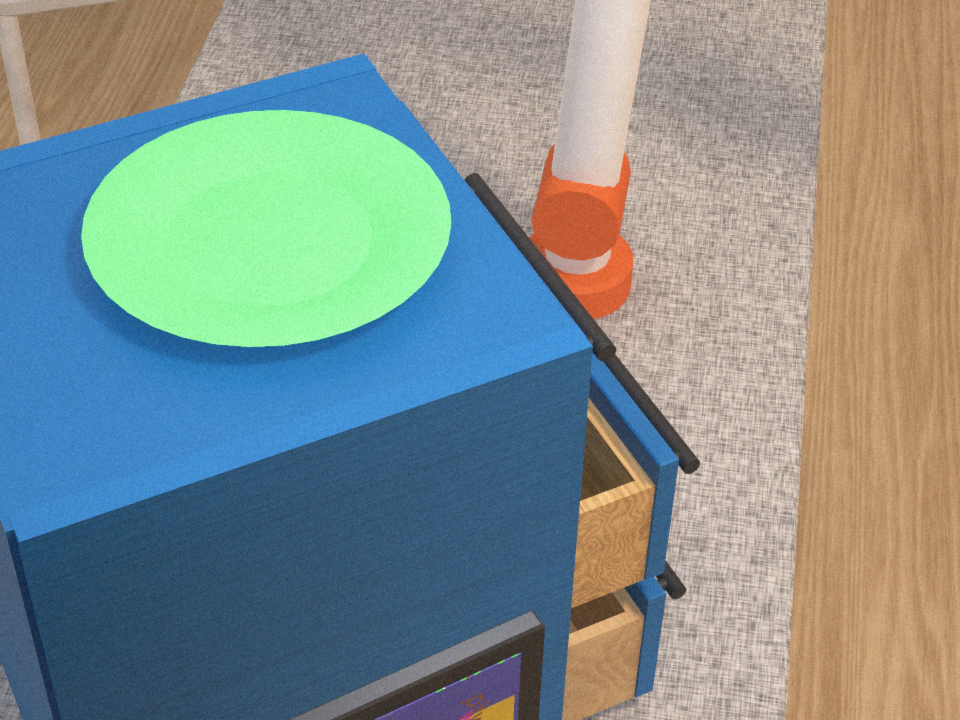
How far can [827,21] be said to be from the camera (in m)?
3.127

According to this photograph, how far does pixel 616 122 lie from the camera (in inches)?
50.09

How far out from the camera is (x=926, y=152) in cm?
286.7

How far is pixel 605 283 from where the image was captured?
136.1cm

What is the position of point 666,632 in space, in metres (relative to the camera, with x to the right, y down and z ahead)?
(0.120, 0.176, 1.171)

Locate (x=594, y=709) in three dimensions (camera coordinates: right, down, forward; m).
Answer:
(0.070, 0.212, 1.103)

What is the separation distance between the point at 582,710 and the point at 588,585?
0.400ft

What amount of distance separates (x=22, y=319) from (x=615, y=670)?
432 mm

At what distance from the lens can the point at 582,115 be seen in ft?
4.155

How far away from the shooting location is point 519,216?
1.470 metres

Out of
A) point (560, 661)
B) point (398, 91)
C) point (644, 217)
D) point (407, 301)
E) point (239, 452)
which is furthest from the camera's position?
point (398, 91)

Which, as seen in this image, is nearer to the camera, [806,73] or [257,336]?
[257,336]

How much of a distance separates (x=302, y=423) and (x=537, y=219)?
557 mm

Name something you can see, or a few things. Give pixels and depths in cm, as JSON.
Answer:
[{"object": "plate", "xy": [266, 228], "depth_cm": 88.4}]

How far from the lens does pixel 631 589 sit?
1065mm

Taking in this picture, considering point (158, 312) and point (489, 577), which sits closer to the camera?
point (158, 312)

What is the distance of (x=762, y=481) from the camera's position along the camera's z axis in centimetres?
126.7

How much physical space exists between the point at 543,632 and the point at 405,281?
287 millimetres
